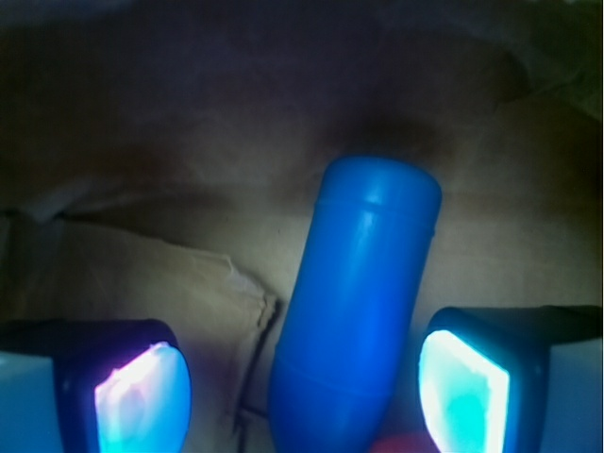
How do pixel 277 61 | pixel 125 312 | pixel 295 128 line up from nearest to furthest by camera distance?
pixel 277 61 → pixel 295 128 → pixel 125 312

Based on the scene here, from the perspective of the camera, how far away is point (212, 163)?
103 millimetres

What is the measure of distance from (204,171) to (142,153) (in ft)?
0.066

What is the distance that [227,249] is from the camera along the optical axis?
109mm

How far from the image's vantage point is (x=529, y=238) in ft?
0.320

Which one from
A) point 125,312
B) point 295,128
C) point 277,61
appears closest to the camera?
point 277,61

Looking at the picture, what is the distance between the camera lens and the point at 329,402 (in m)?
0.071

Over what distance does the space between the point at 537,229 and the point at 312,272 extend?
7.8cm

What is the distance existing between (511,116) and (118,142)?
108 millimetres

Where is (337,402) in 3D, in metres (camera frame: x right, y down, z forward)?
(0.012, 0.040, 0.071)

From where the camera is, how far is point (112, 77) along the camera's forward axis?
6.8 cm

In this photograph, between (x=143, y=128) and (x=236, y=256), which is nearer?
(x=143, y=128)

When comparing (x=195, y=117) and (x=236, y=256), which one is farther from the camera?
(x=236, y=256)

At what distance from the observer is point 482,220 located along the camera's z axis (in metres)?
0.101

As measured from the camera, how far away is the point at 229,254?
10.9 centimetres

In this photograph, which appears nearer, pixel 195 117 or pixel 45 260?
pixel 195 117

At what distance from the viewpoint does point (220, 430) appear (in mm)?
98

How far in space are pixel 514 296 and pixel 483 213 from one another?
29mm

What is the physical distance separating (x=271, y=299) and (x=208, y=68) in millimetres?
67

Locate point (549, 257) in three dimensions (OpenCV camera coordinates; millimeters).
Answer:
(86, 9, 96)

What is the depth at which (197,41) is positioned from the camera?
0.204ft

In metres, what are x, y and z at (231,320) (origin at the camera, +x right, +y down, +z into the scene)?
(-0.018, 0.029, 0.102)
